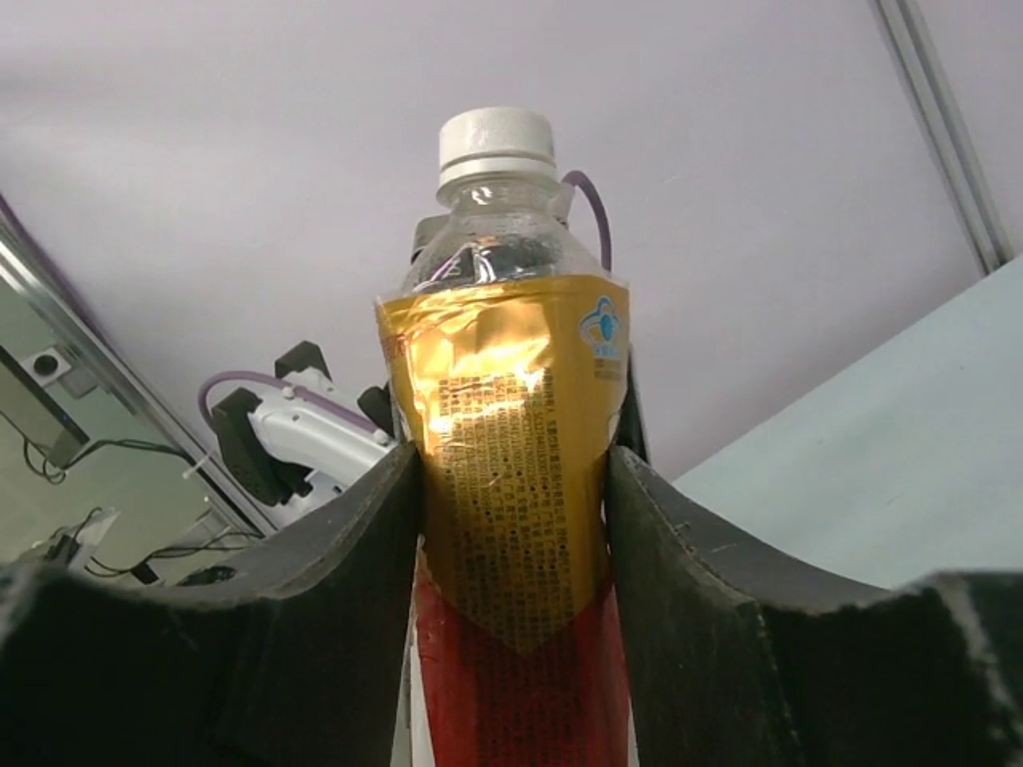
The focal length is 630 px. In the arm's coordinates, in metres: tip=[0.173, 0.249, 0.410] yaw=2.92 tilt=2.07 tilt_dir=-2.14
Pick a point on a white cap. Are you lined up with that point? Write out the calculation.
White cap: at (496, 139)
Where the gripper would land if lowered straight down: (513, 458)
Offset right in the image ≈ 0.036 m, ignoring height (the point only appears left of the landing spot because of the viewpoint)
Offset up in the image ≈ 0.029 m
Image right, in the arm's axes = (cos(yaw), sin(yaw)) = (cos(2.92), sin(2.92)) = (-0.976, 0.220)
Image up, in the arm's axes = (-sin(yaw), cos(yaw)) = (-0.220, -0.976)
Move = offset right × image right + offset up × image up = 0.036 × (-0.976, 0.220) + 0.029 × (-0.220, -0.976) = (-0.042, -0.020) m
Goal = tip + move = (0.173, 0.249) + (-0.042, -0.020) = (0.131, 0.229) m
Length of the move = √((-0.042)² + (-0.020)²) = 0.047 m
Lined up (within 0.02 m)? 0.047 ≥ 0.02, so no
